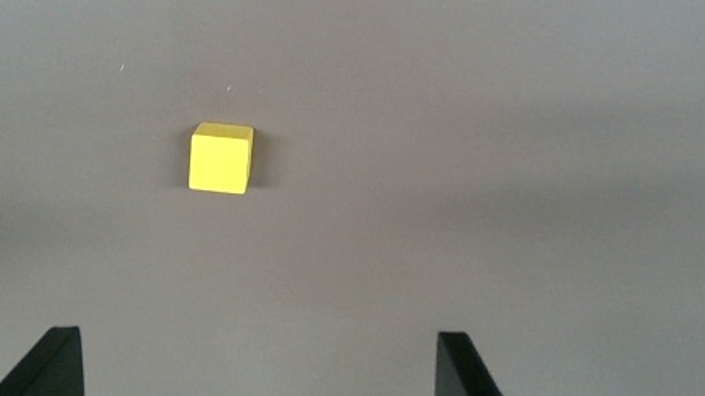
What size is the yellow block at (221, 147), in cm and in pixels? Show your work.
True span: about 6.1 cm
Edge pixels: (217, 190), (224, 123)
Span in the image = sqrt((224 - 217)^2 + (190 - 123)^2) = 67 px
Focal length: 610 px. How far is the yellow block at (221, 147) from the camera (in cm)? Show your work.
Depth = focal length * true span / span in the image = 610 * 6.1 / 67 = 55.5 cm
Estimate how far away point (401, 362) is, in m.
0.621
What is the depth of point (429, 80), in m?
0.553
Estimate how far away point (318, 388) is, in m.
0.629
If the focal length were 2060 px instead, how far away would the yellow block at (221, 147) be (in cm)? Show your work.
Depth = focal length * true span / span in the image = 2060 * 6.1 / 67 = 187.6 cm
